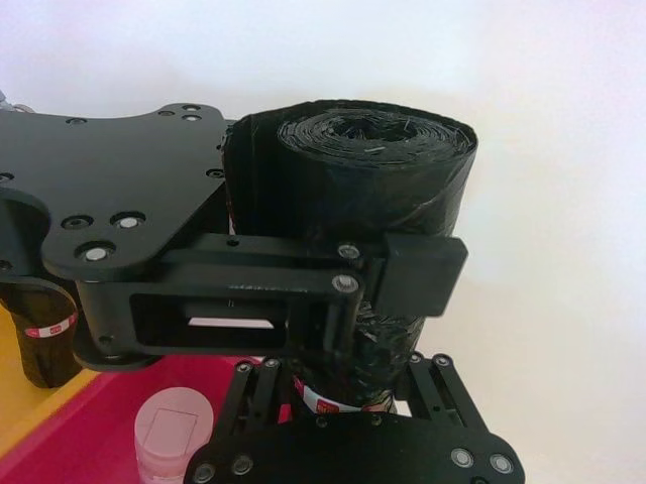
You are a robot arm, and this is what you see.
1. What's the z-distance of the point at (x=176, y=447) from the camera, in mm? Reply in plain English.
The camera is separated from the point at (x=176, y=447) by 250 mm.
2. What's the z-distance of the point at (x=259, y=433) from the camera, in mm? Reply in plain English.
The camera is separated from the point at (x=259, y=433) by 107 mm.
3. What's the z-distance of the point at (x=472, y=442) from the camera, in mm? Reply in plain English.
The camera is separated from the point at (x=472, y=442) by 103 mm.
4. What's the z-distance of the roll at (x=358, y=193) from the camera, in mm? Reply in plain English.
The camera is separated from the roll at (x=358, y=193) by 86 mm.
